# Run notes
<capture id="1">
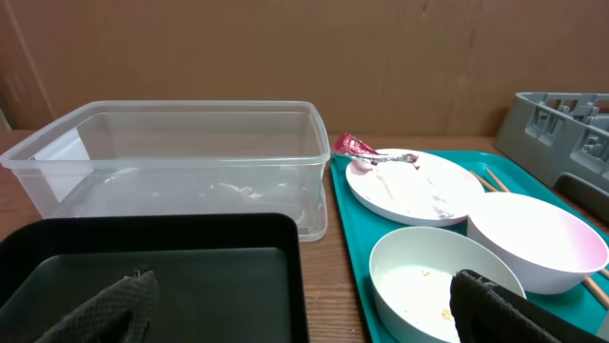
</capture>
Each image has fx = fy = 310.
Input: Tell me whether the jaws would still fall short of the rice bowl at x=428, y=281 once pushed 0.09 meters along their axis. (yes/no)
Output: yes
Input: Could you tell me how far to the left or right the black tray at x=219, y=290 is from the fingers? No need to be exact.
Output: left by 0.08 meters
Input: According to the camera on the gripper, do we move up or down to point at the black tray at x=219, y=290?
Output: down
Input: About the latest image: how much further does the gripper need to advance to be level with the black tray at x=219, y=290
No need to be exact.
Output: 0.14 meters
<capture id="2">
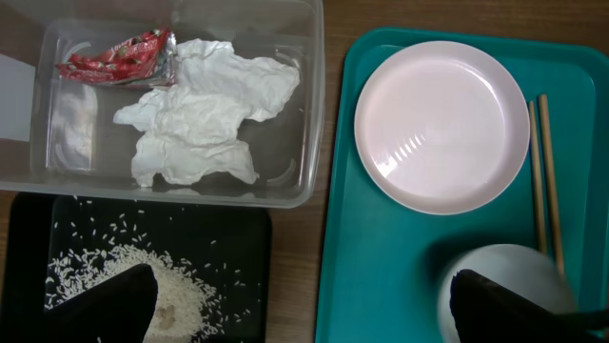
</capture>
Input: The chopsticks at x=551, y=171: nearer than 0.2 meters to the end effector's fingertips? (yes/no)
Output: no
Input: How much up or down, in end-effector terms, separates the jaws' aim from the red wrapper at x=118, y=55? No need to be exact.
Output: up by 0.04 meters
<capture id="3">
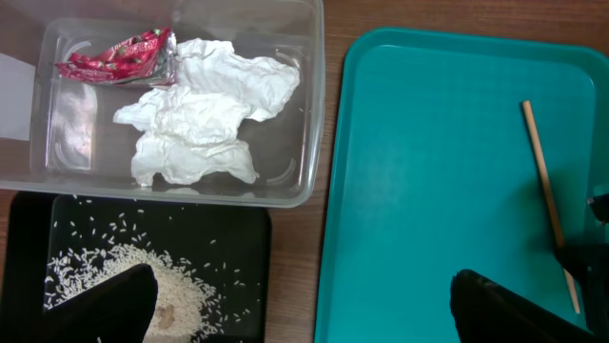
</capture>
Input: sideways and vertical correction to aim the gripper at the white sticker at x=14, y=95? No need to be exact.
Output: left by 0.29 meters / up by 0.01 meters
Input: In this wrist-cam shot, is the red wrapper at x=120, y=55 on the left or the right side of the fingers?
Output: left
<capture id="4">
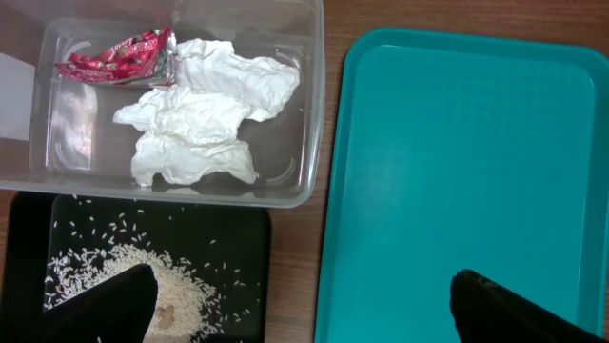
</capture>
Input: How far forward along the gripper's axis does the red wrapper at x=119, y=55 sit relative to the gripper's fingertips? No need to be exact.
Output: 0.27 meters
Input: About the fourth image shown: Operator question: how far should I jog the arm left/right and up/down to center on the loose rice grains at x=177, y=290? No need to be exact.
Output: left by 0.14 meters / down by 0.20 meters
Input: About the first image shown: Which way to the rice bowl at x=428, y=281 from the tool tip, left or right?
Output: right
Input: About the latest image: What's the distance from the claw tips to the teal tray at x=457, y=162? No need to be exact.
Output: 0.31 meters
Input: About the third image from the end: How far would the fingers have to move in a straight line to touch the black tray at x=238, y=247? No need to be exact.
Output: 0.27 meters
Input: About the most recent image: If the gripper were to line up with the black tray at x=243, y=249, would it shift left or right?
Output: left
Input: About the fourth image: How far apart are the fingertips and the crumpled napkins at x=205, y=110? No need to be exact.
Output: 0.25 meters
